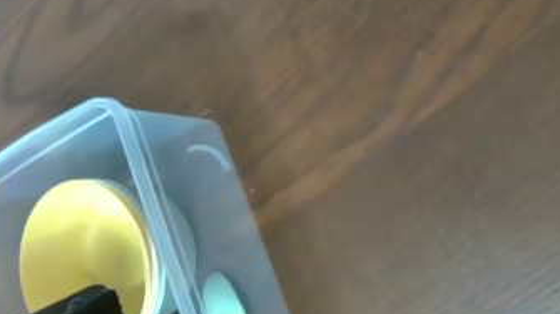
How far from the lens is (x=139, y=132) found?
12.47 inches

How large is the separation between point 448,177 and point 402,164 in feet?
0.101

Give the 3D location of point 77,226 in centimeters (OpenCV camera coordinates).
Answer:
(-13.2, 4.6, 39.3)

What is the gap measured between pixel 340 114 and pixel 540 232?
0.470ft

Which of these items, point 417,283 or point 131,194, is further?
point 131,194

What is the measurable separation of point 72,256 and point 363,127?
21.9 centimetres

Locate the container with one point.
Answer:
(164, 159)

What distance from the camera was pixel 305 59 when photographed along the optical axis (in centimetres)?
36.4

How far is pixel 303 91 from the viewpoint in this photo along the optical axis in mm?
365

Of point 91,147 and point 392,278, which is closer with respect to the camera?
point 392,278

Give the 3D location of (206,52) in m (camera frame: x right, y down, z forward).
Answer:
(-0.052, -0.077, 0.409)

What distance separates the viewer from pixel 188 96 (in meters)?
0.421

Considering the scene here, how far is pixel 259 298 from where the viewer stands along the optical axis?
389 millimetres

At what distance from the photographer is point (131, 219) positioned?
361 mm

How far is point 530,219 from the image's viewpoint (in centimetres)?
28.7

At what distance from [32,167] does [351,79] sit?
0.215 metres

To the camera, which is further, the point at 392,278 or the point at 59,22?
the point at 59,22

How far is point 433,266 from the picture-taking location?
319 mm
